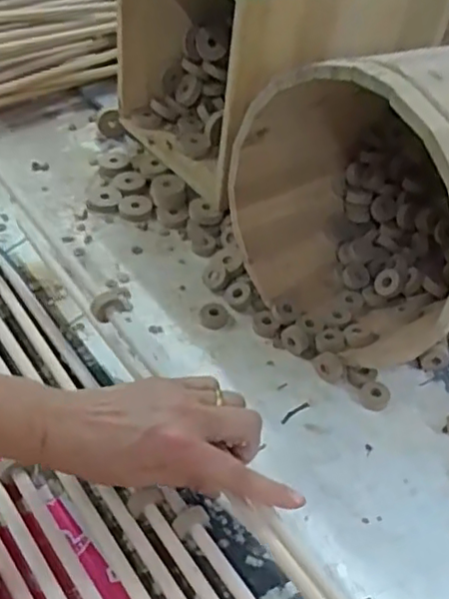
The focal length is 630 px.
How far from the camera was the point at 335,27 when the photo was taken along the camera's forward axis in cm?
58.8

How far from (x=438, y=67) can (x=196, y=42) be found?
315mm

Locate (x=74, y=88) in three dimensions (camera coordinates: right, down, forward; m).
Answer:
(-0.182, -0.253, 0.829)

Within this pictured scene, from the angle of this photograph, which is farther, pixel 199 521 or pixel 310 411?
pixel 310 411

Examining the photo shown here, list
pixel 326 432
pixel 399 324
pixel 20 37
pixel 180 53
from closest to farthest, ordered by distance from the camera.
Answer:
1. pixel 326 432
2. pixel 399 324
3. pixel 180 53
4. pixel 20 37

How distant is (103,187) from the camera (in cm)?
70.6

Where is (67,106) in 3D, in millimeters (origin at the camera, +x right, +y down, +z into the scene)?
(-193, -233, 834)

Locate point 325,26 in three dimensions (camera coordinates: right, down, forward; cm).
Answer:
(8.9, -23.2, 58.1)

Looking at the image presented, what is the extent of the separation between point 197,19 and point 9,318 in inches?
13.91

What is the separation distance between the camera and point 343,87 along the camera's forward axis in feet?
1.802

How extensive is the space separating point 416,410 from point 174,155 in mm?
380

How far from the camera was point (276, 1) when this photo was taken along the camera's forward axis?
21.15 inches

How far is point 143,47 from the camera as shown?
0.679 metres

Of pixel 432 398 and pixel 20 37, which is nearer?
pixel 432 398

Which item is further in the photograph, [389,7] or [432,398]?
[389,7]

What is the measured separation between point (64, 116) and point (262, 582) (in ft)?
2.070

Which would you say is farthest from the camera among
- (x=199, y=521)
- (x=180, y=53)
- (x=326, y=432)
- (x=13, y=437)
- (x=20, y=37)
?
(x=20, y=37)

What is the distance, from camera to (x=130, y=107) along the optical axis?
0.743m

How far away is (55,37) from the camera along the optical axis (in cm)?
82.1

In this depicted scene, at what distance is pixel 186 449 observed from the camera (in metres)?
0.379

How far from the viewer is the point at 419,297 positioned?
22.25 inches

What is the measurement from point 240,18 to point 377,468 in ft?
1.212

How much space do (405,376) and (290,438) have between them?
0.411 feet
